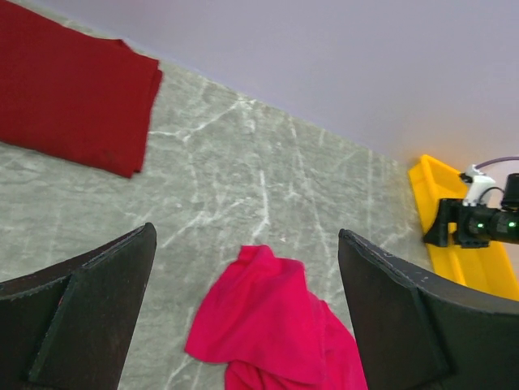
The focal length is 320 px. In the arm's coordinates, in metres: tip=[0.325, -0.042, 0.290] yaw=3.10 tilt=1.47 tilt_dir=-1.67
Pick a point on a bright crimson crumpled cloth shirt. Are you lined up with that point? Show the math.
Bright crimson crumpled cloth shirt: pixel (276, 333)
Where the gripper would land, going straight down: (127, 327)
Gap right in the picture ≈ 0.156 m
Gap up in the picture ≈ 0.001 m
Picture right, in the arm's axes = (cos(yaw), sin(yaw)) = (cos(3.10), sin(3.10)) = (-0.999, 0.042)
Picture up, in the arm's axes = (-sin(yaw), cos(yaw)) = (-0.042, -0.999)
Move = gap right × picture right + gap up × picture up = 0.156 × (-0.999, 0.042) + 0.001 × (-0.042, -0.999) = (-0.156, 0.006) m
Target = tip + move = (0.325, -0.042) + (-0.156, 0.006) = (0.169, -0.036) m
Distance to move = √((-0.156)² + 0.006²) = 0.156 m
Lined up (within 0.02 m)? 0.156 ≥ 0.02, so no
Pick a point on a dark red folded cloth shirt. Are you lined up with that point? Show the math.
Dark red folded cloth shirt: pixel (73, 89)
Where the gripper would land, going straight down: (127, 327)
Gap right in the picture ≈ -0.140 m
Gap up in the picture ≈ 0.273 m
Picture right, in the arm's axes = (cos(yaw), sin(yaw)) = (cos(3.10), sin(3.10)) = (-0.999, 0.042)
Picture up, in the arm's axes = (-sin(yaw), cos(yaw)) = (-0.042, -0.999)
Move = gap right × picture right + gap up × picture up = -0.140 × (-0.999, 0.042) + 0.273 × (-0.042, -0.999) = (0.128, -0.279) m
Target = tip + move = (0.325, -0.042) + (0.128, -0.279) = (0.453, -0.321) m
Distance to move = √(0.128² + (-0.279)²) = 0.307 m
Lined up (within 0.02 m)? 0.307 ≥ 0.02, so no
